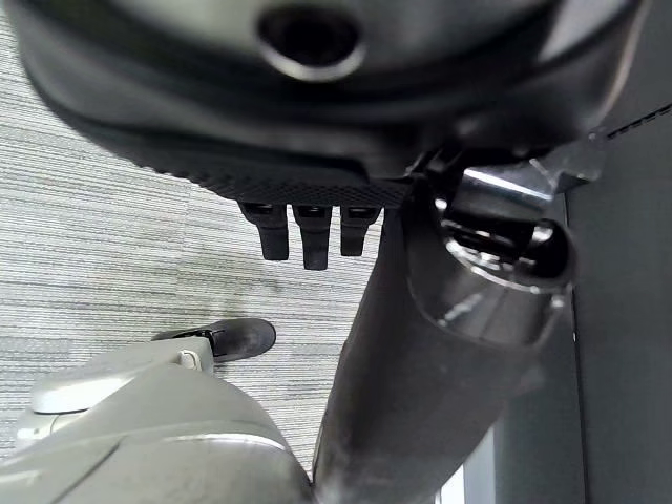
point <91, 345> z-depth = 49.4 cm
farther target (point <161, 301>, point <491, 403>) = point <161, 301>
real distance point <359, 425> to point <455, 383> = 4.6 cm
point <455, 383> depth from viewpoint = 8.7 cm
more distant: point <359, 425> or point <443, 139> = point <359, 425>
Distance (point <91, 345>, point <433, 201>) = 60.8 cm
point <433, 201> range from camera = 7.9 cm
